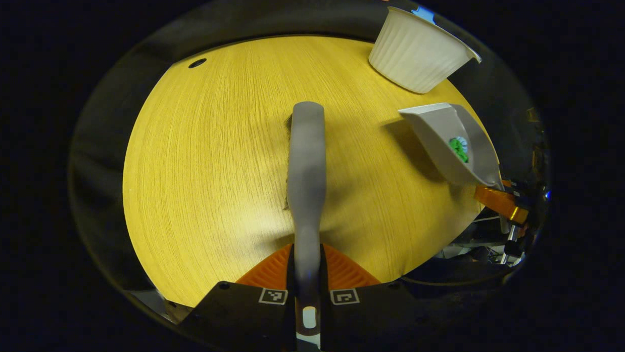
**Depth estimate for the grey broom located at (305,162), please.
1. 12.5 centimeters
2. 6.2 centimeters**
1

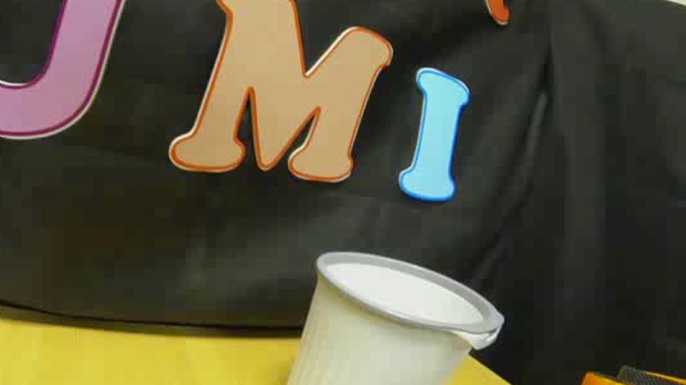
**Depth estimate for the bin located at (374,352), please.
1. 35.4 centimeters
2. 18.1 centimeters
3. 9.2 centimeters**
1

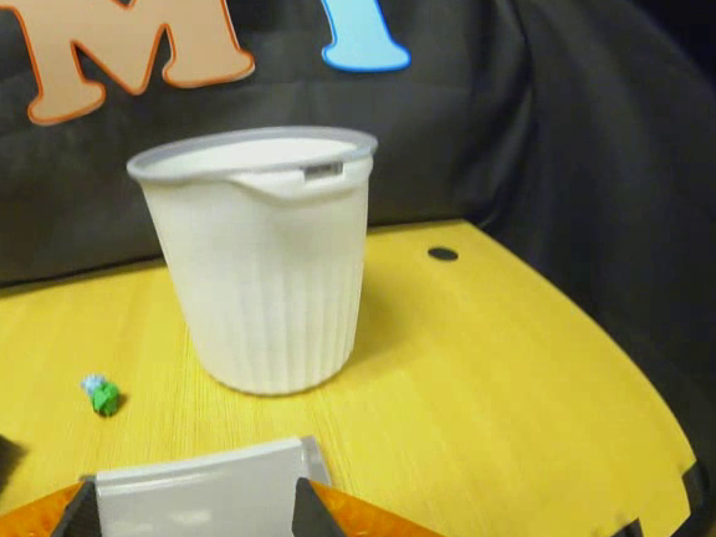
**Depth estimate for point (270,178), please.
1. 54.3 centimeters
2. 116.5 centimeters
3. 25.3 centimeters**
3

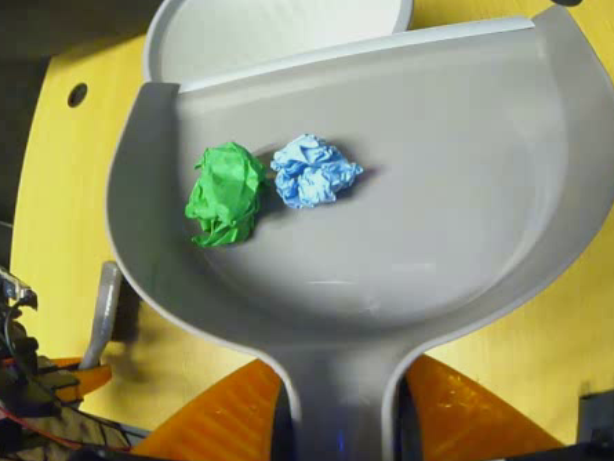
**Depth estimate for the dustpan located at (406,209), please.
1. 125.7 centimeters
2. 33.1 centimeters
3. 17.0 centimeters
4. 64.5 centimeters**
3

